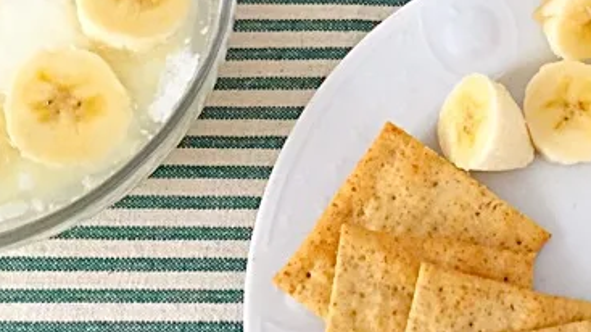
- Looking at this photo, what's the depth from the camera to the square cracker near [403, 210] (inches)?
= 14.8
